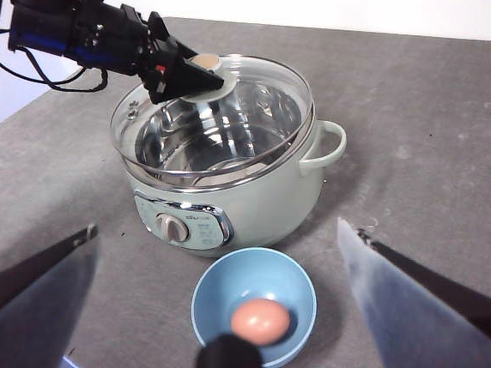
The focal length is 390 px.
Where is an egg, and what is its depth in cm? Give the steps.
Position in the image: (260, 320)
Edges: (237, 309), (285, 333)
Size in pixels = sqrt((285 - 237)**2 + (333 - 309)**2) = 54 px
Actual size ~ 5.1 cm
Distance = focal length * actual size / size in pixels = 390 * 5.1 / 54 = 36.8 cm
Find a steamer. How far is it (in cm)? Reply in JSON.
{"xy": [275, 205], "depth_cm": 41.2}
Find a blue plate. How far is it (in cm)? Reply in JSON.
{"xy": [226, 286], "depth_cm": 41.7}
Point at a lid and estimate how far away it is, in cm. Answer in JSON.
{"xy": [258, 103], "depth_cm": 52.3}
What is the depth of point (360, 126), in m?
0.605
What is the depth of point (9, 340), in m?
0.083
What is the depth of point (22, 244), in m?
0.560
